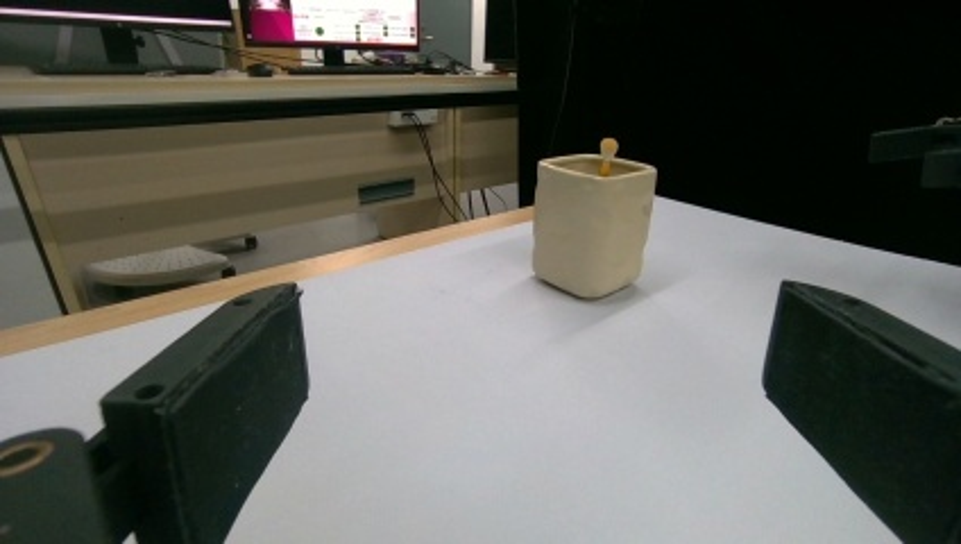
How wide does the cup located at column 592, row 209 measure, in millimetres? The cup located at column 592, row 209 has a width of 98mm.
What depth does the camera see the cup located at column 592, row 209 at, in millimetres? The depth of the cup located at column 592, row 209 is 384mm.
